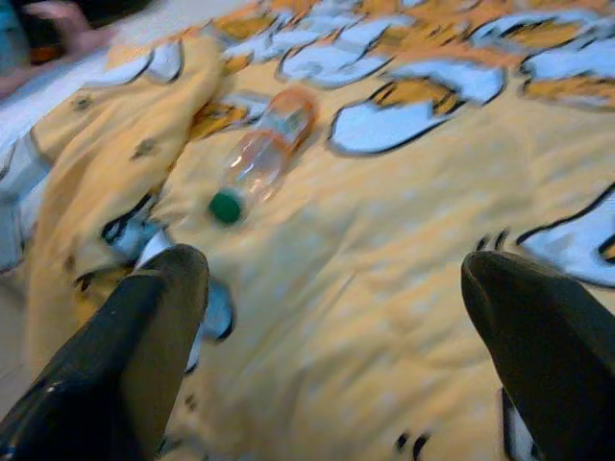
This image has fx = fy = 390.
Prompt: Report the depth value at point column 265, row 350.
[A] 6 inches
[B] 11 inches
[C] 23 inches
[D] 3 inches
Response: [B] 11 inches

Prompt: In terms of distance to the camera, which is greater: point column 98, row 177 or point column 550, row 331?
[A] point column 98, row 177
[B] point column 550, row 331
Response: [A] point column 98, row 177

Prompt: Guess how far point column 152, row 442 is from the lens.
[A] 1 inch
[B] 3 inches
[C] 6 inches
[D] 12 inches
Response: [B] 3 inches

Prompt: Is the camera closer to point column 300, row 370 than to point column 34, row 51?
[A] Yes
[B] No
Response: [A] Yes

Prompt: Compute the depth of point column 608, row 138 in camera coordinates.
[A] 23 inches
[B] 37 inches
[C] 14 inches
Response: [C] 14 inches

